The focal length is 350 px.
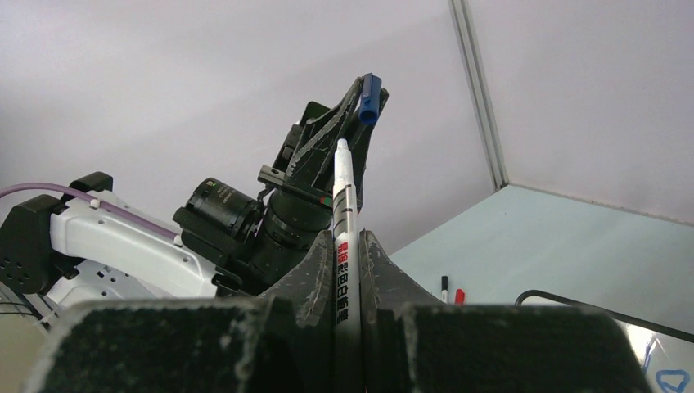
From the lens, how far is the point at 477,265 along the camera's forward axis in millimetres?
671

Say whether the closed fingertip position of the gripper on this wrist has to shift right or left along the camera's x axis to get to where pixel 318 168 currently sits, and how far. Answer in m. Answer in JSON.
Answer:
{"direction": "left", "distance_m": 0.021}

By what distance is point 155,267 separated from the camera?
0.349 metres

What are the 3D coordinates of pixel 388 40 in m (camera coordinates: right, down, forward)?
(0.085, -0.351, 0.780)

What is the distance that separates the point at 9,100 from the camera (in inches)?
22.35

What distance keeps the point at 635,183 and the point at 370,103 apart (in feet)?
2.194

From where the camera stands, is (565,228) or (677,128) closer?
(677,128)

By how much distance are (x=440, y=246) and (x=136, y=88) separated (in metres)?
0.675

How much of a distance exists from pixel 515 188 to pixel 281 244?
749 millimetres

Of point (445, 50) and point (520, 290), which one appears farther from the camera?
point (445, 50)

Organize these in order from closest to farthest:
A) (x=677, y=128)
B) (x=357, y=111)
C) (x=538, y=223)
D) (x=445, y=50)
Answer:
(x=357, y=111), (x=677, y=128), (x=538, y=223), (x=445, y=50)

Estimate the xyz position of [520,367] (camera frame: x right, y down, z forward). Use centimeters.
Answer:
(1.5, 1.5, 3.1)

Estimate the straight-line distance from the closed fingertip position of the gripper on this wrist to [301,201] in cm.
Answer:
11.8

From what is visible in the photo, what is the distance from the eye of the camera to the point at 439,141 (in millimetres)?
882

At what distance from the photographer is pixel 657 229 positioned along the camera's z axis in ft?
1.914

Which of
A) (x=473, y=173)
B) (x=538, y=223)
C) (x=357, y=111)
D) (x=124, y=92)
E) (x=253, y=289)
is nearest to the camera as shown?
(x=357, y=111)

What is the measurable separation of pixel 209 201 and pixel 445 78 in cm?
71.4

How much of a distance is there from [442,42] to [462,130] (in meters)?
0.219

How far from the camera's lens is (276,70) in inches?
27.83

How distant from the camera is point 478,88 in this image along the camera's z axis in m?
0.872

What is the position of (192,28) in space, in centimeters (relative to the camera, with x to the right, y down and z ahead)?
(-28.8, -31.1, 63.8)

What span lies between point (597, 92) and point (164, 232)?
724mm

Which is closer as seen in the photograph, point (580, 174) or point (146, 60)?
point (146, 60)

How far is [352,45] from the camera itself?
753mm

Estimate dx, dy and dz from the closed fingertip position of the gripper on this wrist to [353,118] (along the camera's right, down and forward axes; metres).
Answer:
(0.002, -0.068, 0.077)

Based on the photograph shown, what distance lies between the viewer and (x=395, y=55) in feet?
2.605

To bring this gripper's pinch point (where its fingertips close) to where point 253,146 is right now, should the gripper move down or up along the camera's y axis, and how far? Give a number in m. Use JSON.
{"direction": "up", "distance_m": 0.122}
